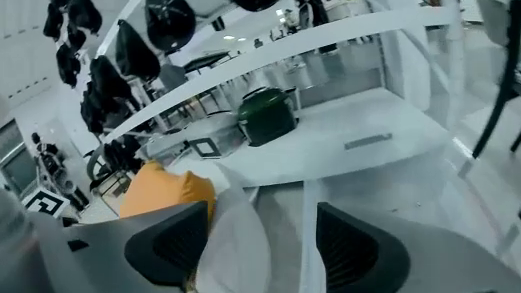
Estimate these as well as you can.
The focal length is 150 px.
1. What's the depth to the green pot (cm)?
The green pot sits about 76.1 centimetres away.
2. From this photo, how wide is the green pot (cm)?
Around 28.4 centimetres, I'd say.
